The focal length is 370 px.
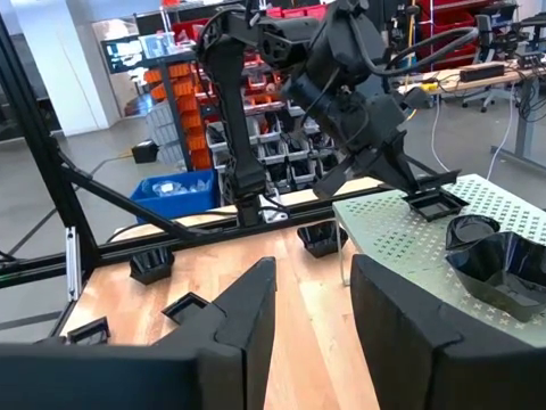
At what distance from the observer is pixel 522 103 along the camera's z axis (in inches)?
101.90

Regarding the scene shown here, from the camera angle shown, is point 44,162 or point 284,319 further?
point 44,162

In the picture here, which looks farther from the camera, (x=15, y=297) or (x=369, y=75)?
(x=15, y=297)

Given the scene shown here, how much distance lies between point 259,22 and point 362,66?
0.177m

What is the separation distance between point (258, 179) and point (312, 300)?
29.9 cm

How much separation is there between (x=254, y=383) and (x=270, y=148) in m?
2.322

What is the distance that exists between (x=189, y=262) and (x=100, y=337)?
22.5cm

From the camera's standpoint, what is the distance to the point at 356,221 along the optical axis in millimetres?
495

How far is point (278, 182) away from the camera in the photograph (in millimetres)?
2430

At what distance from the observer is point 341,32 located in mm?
378

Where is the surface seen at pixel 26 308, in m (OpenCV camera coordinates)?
(-1.465, 0.613, 2.167)

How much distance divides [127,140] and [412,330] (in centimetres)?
519.4

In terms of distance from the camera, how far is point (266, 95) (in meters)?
2.255

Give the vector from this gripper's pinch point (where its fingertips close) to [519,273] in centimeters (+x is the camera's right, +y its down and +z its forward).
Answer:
(22.7, 4.7, 24.1)

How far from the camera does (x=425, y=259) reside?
399mm

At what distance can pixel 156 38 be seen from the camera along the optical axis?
2434 mm

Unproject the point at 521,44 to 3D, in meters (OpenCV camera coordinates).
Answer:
(1.818, -1.169, 2.653)

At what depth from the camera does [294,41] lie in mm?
432

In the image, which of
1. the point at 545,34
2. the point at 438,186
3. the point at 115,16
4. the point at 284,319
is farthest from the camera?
the point at 115,16

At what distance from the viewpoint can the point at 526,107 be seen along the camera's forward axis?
8.472 ft

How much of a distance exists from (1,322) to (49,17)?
414.3cm

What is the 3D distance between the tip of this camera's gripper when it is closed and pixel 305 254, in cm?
61.5

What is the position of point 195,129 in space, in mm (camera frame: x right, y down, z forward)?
(-550, -535, 2600)

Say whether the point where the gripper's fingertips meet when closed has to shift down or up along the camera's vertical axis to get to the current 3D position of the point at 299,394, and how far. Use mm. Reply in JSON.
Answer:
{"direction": "down", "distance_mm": 211}

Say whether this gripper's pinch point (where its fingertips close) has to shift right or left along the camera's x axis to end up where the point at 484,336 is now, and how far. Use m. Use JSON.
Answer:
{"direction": "right", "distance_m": 0.024}

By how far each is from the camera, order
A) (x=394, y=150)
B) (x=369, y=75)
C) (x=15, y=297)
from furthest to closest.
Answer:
1. (x=15, y=297)
2. (x=394, y=150)
3. (x=369, y=75)

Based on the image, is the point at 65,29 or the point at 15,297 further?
the point at 65,29
